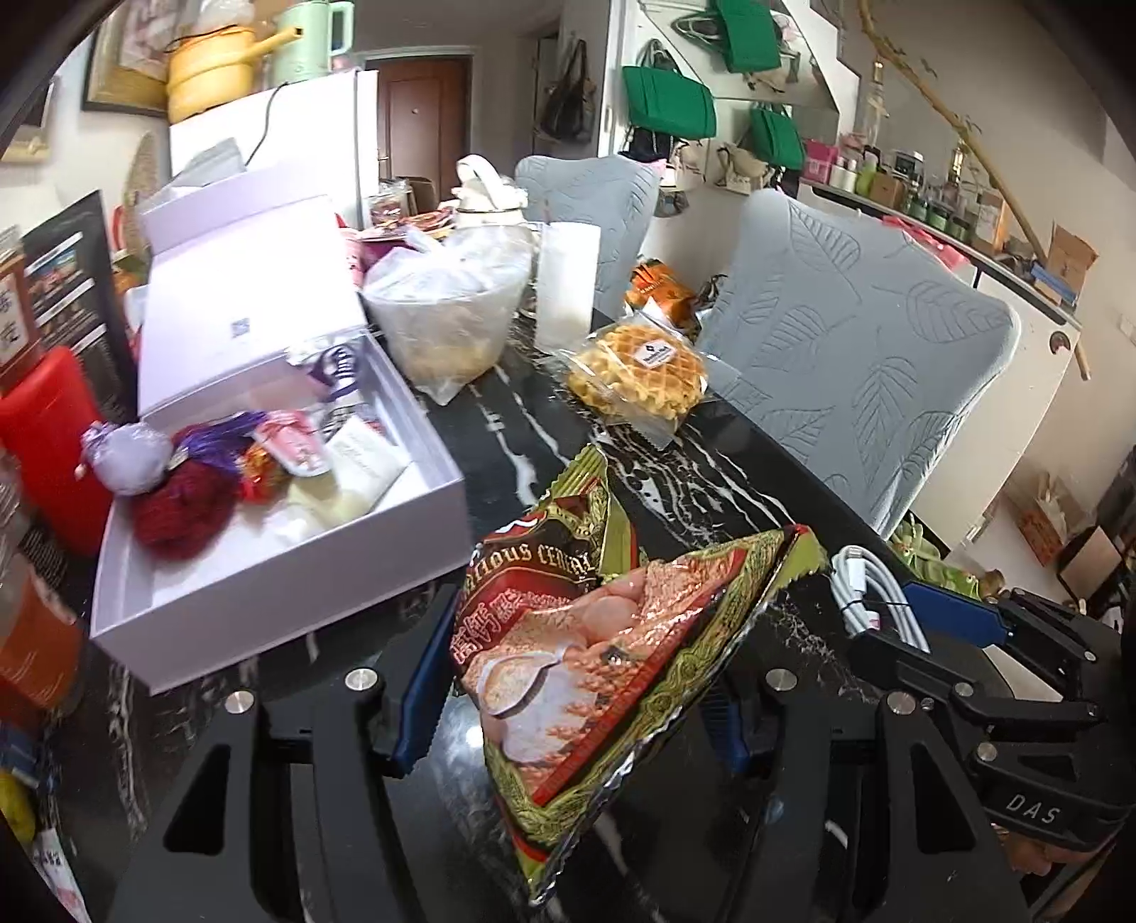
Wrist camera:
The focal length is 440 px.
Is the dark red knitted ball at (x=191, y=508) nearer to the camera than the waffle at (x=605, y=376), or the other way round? dark red knitted ball
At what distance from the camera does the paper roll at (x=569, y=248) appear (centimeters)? 34.3
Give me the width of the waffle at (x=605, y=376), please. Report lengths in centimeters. 10.5
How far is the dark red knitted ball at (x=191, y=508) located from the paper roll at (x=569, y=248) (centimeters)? 35.5
